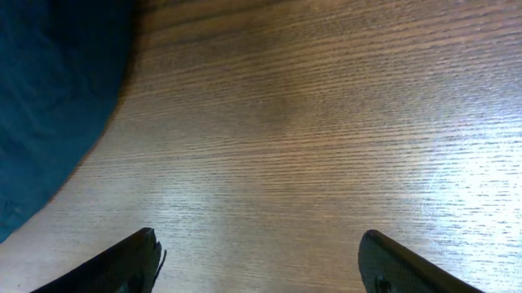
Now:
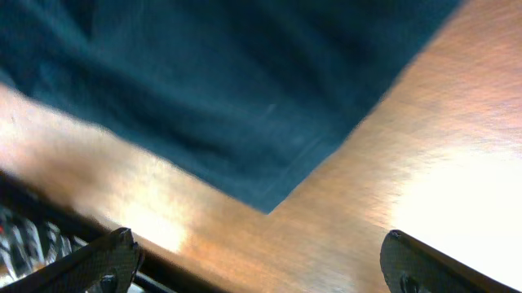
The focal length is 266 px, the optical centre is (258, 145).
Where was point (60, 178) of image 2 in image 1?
out of view
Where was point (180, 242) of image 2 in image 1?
out of view
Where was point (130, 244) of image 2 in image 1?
on the gripper
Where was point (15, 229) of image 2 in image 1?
out of view
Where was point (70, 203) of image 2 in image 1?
out of view
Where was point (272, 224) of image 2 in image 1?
out of view
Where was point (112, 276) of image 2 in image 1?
on the gripper
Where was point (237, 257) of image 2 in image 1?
out of view
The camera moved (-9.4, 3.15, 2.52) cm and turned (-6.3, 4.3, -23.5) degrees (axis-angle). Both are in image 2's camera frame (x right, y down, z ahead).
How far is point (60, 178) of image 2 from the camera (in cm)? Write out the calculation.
In image 1: out of view, so can't triangulate
Estimated depth ≈ 29.2 cm
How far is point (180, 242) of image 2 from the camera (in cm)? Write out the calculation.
In image 1: out of view, so can't triangulate
Estimated depth ≈ 25.4 cm
